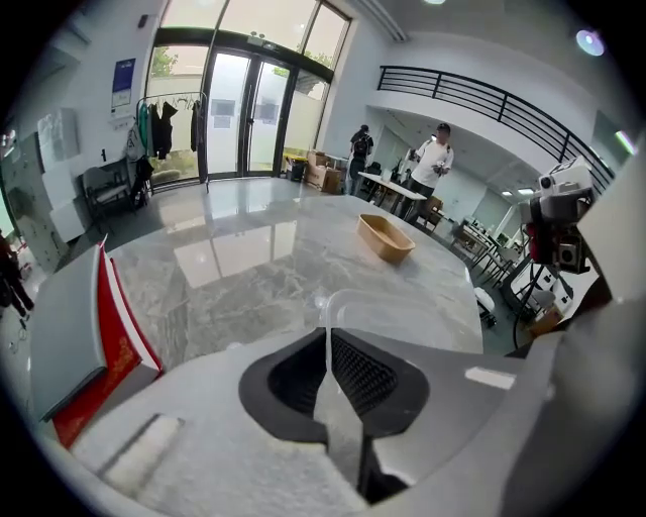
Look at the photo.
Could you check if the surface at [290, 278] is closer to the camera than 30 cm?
Yes
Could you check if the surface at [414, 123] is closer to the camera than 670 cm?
Yes
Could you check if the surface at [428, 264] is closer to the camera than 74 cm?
Yes
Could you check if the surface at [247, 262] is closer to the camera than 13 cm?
No
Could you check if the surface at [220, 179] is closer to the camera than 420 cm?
Yes
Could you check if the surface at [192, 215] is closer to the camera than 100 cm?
No
